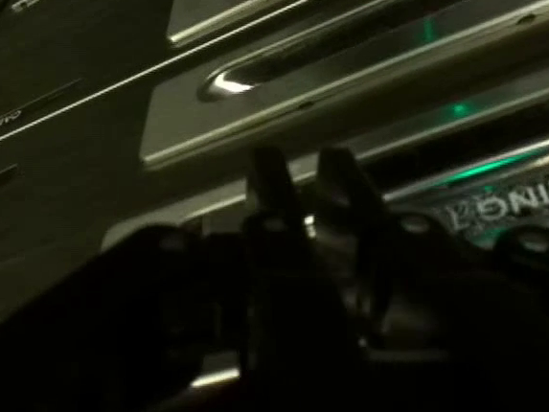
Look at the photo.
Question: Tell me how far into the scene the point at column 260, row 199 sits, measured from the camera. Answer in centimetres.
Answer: 14.6 centimetres

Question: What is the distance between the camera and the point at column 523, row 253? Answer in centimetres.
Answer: 12.5 centimetres

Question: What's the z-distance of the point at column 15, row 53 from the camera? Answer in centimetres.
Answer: 47.2 centimetres

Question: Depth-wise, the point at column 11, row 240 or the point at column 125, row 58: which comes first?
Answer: the point at column 11, row 240

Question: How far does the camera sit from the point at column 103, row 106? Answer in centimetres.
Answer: 33.8 centimetres

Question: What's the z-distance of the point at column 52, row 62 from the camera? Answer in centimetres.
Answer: 41.9 centimetres

